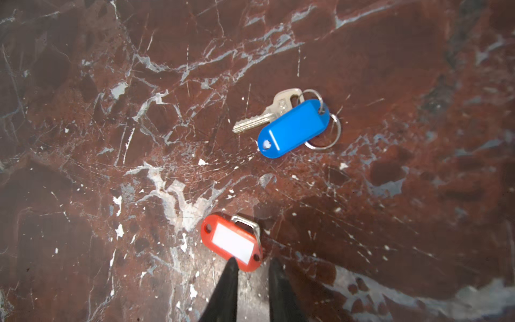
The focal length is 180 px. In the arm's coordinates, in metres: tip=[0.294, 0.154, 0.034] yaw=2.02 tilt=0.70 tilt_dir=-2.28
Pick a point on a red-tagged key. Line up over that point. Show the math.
Red-tagged key: pixel (228, 239)
Going straight down, the gripper lands at: (259, 253)
Gap right in the picture ≈ -0.022 m
Gap up in the picture ≈ 0.006 m
Picture right, in the arm's axes = (cos(yaw), sin(yaw)) = (cos(2.02), sin(2.02)) = (-0.434, 0.901)
Picture up, in the arm's axes = (-sin(yaw), cos(yaw)) = (-0.901, -0.434)
Move = gap right * picture right + gap up * picture up = -0.022 * (-0.434, 0.901) + 0.006 * (-0.901, -0.434) = (0.004, -0.022) m
Target = tip + move = (0.294, 0.154) + (0.004, -0.022) = (0.298, 0.132) m
Length of the move = sqrt(0.004^2 + (-0.022)^2) = 0.022 m
Already lined up (within 0.02 m)? 0.022 >= 0.02, so no
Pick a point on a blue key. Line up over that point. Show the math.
Blue key: pixel (301, 124)
Going straight down, the gripper lands at: (259, 253)
Gap right in the picture ≈ 0.029 m
Gap up in the picture ≈ 0.075 m
Picture right, in the arm's axes = (cos(yaw), sin(yaw)) = (cos(2.02), sin(2.02)) = (-0.434, 0.901)
Picture up, in the arm's axes = (-sin(yaw), cos(yaw)) = (-0.901, -0.434)
Move = gap right * picture right + gap up * picture up = 0.029 * (-0.434, 0.901) + 0.075 * (-0.901, -0.434) = (-0.080, -0.006) m
Target = tip + move = (0.294, 0.154) + (-0.080, -0.006) = (0.214, 0.148) m
Length of the move = sqrt((-0.080)^2 + (-0.006)^2) = 0.080 m
Already lined up (within 0.02 m)? 0.080 >= 0.02, so no
